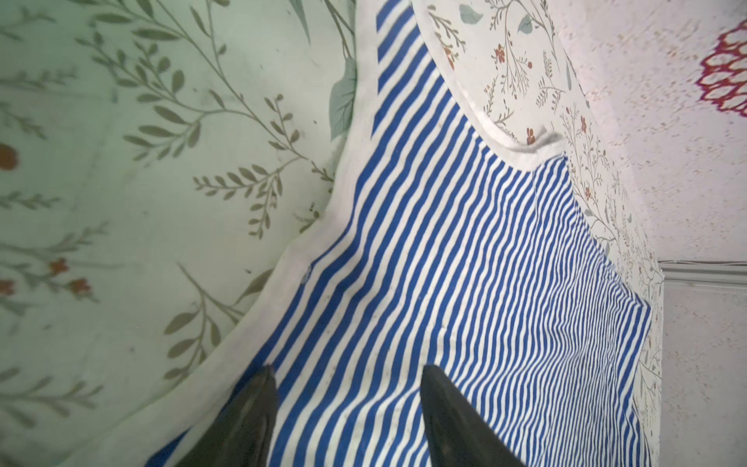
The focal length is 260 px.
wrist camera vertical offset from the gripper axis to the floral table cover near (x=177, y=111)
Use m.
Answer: Go 0.082 meters up.
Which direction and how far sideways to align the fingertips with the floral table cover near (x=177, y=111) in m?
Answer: Should be 0.056 meters left.
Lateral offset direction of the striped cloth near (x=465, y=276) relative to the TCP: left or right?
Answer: Confirmed: right.
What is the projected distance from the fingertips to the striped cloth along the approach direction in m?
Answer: 0.070 meters along the approach axis.
